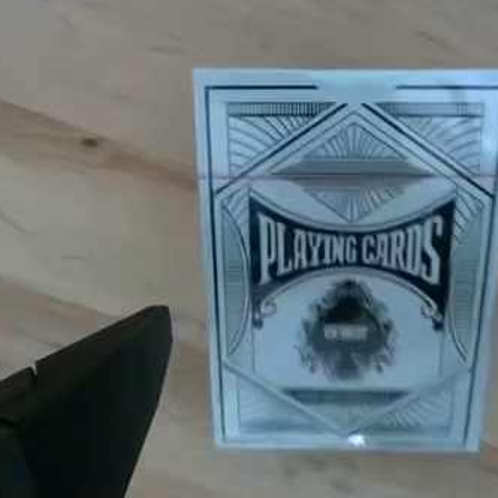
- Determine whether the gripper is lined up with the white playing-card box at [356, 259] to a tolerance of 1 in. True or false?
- true
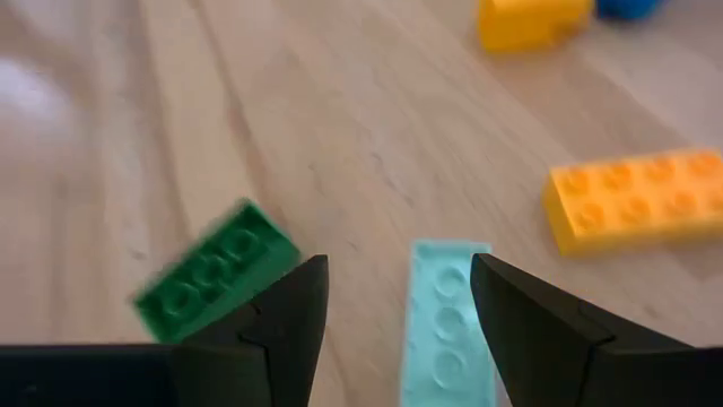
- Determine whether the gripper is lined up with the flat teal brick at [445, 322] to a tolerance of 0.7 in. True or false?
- false
